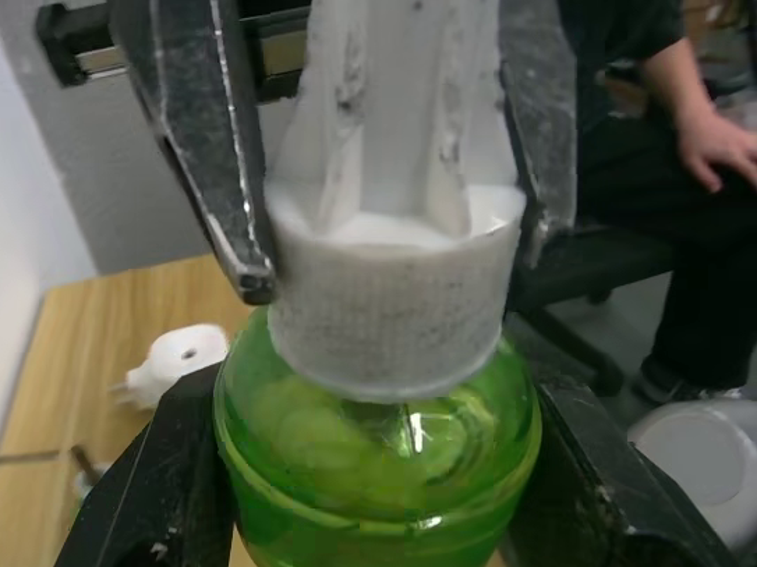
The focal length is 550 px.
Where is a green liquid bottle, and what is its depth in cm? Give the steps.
Pixel: (378, 507)
Edges: (220, 453), (522, 490)
Span in pixels = √((522 − 220)² + (490 − 453)²) = 304 px
Physical span ≈ 3.6 cm
Distance = focal length × physical span ÷ span in pixels = 550 × 3.6 ÷ 304 = 6.5 cm
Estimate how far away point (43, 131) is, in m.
0.611
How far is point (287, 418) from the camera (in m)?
0.062
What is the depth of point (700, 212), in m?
0.826
